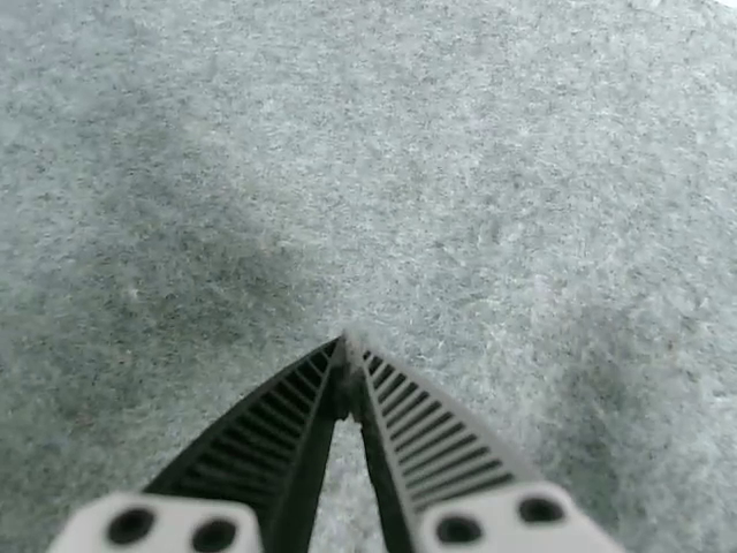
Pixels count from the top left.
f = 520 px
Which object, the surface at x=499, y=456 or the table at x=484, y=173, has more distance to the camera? table at x=484, y=173
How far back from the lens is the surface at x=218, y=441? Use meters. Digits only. 0.09
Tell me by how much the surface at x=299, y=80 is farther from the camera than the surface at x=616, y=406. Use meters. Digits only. 0.05
